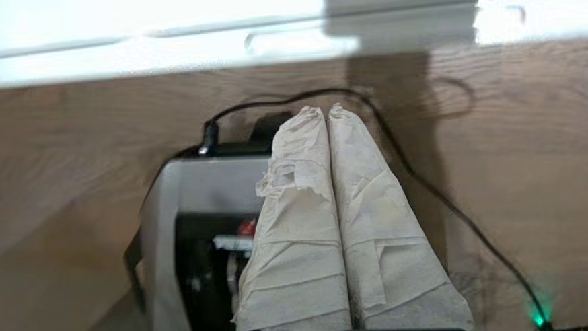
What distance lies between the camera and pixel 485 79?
0.710m

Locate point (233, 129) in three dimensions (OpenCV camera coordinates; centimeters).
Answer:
(-12.6, -7.5, 90.0)

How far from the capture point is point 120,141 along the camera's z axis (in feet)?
3.320

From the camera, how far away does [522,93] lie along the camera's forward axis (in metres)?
0.700

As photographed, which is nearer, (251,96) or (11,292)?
(251,96)

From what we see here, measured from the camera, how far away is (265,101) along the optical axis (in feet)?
2.815

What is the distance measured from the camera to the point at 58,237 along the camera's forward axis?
3.933 ft

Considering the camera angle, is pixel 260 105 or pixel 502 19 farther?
pixel 260 105

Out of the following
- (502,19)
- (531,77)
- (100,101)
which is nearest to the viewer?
(502,19)

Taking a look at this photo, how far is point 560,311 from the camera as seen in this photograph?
2.783ft

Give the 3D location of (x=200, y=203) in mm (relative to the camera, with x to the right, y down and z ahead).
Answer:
(-150, 60, 699)

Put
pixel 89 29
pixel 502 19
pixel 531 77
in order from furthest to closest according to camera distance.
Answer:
pixel 531 77, pixel 89 29, pixel 502 19

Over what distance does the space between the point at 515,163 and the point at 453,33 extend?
652 mm

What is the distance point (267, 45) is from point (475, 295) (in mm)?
847

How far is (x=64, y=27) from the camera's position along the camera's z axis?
24.6 centimetres

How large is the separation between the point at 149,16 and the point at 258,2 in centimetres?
6.3

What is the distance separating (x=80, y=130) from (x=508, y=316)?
1029 mm

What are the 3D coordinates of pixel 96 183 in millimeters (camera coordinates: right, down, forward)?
(-492, 44, 1082)

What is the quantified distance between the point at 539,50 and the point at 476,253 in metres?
0.398

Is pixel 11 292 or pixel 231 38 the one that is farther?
pixel 11 292

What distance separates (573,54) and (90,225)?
1120 millimetres

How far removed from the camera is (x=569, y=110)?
68.9 cm

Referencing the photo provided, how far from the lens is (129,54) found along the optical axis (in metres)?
0.239
